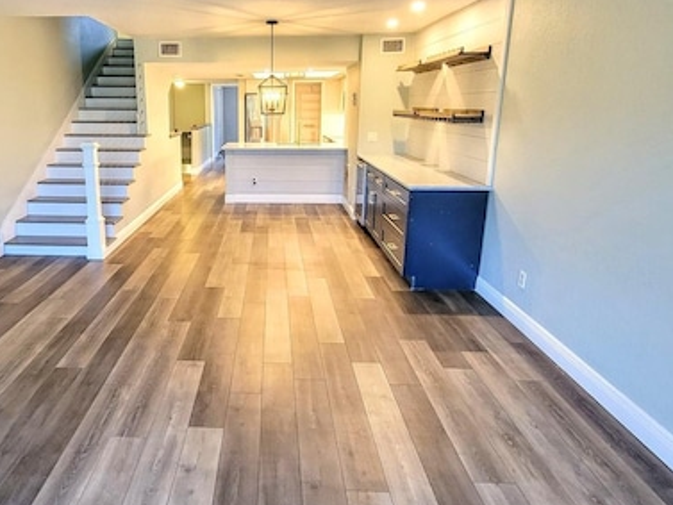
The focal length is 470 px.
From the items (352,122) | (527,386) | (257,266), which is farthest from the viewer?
(352,122)

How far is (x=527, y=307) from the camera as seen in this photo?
11.6ft

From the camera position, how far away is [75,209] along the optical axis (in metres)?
4.80

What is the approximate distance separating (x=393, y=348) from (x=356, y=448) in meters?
1.00

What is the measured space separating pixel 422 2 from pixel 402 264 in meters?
2.25

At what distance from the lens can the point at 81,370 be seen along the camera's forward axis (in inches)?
101

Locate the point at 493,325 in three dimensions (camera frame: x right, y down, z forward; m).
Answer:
(1.04, 0.49, 3.63)

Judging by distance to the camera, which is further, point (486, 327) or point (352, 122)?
point (352, 122)

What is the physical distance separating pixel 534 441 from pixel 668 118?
1541 mm

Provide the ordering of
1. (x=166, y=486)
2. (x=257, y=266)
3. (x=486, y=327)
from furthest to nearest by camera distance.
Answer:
1. (x=257, y=266)
2. (x=486, y=327)
3. (x=166, y=486)

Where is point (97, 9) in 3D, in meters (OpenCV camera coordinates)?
(-2.19, -2.23, 3.80)

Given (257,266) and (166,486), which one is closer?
(166,486)

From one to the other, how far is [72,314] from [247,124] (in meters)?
8.11

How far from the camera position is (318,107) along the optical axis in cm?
1000

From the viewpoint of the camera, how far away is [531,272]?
3467 millimetres

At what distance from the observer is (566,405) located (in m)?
2.75

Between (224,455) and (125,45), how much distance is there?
25.3ft

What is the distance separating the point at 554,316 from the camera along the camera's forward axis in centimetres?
323

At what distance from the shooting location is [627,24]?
8.17 ft

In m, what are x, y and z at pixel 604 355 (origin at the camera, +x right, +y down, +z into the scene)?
(1.32, 0.51, 2.80)

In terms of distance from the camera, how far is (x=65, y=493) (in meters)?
1.78

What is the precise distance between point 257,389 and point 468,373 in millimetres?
1221
